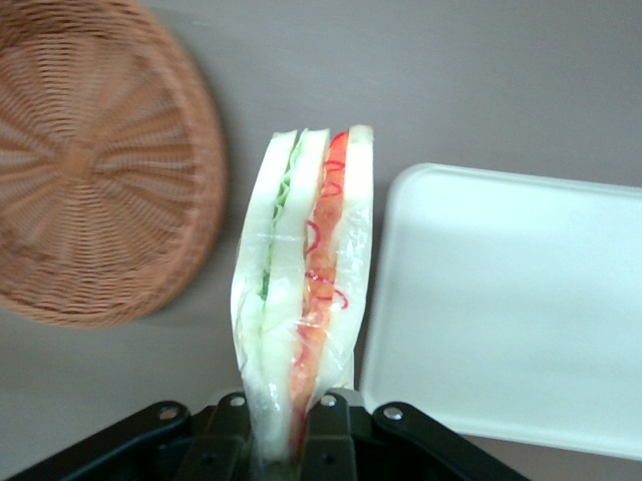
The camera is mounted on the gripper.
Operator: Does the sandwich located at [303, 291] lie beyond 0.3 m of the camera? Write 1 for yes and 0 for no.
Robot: 0
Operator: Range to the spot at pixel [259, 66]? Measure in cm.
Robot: 34 cm
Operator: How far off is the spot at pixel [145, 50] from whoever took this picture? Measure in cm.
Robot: 32 cm
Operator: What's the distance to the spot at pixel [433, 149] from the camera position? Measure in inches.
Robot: 14 in
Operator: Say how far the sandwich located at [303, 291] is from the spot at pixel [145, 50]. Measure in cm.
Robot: 29 cm
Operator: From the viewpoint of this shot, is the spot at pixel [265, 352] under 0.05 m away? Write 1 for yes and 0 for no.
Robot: 0
